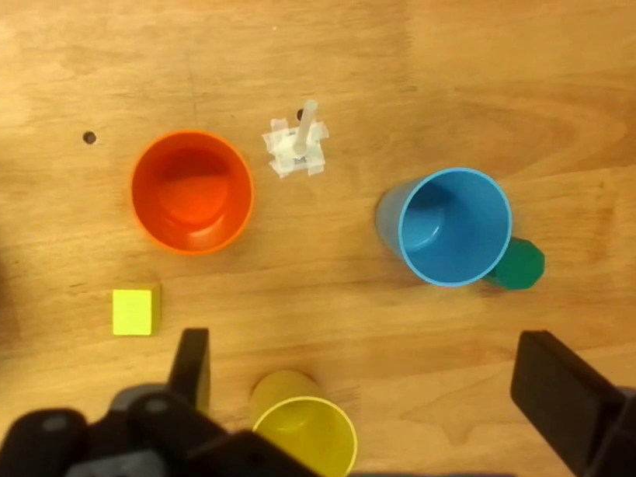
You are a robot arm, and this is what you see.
To end up at the green block @ [519, 266], should the yellow cup @ [308, 434] be nudged left or right?
[A] left
[B] right
Answer: B
Compared with the green block @ [519, 266], which side is the yellow block @ [133, 312] on in the image, left or right?
[A] right
[B] left
Answer: B
On screen, is the yellow block @ [133, 312] positioned down or up compared with the yellow cup @ [308, 434]?
[A] down
[B] up
Answer: B
Looking at this image, is the yellow block @ [133, 312] too wide for a gripper whose fingers open to 2 cm?
[A] No
[B] Yes
Answer: B
